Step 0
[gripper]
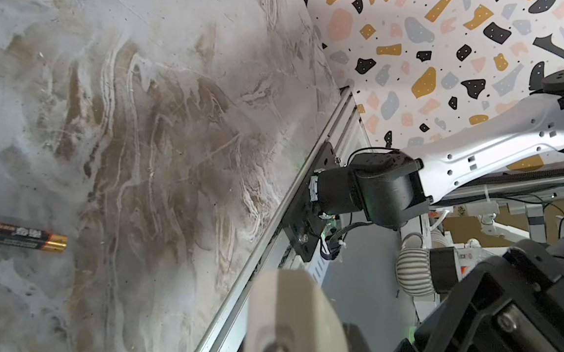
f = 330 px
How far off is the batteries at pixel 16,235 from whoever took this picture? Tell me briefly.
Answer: Approximately 19.7 cm.
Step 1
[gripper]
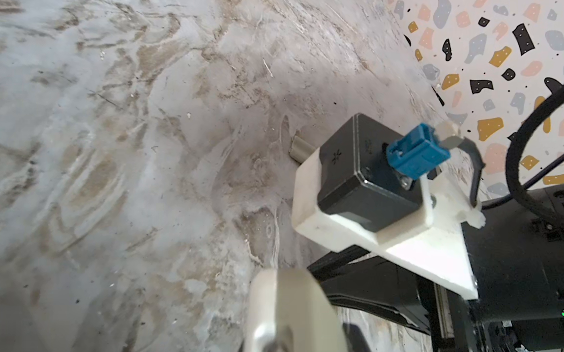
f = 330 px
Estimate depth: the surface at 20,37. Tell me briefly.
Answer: It's 17.6 cm away.
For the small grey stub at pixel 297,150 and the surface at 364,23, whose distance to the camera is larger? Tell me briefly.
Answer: the surface at 364,23
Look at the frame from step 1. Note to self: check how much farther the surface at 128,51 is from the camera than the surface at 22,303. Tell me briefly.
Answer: The surface at 128,51 is 7.6 cm farther back.
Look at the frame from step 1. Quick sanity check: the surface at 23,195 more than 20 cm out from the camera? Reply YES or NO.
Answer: NO.
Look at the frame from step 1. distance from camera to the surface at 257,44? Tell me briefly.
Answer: 31.0 cm from the camera.
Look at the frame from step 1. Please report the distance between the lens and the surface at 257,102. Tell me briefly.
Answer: Its depth is about 27.7 cm.
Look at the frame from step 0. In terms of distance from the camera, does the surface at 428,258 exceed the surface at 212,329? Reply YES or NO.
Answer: YES.
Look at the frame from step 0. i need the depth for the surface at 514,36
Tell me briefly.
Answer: Close to 57.1 cm.
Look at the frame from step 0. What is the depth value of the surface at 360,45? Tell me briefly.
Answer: Roughly 66.6 cm from the viewpoint.
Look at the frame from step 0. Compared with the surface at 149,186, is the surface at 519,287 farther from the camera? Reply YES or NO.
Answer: NO.
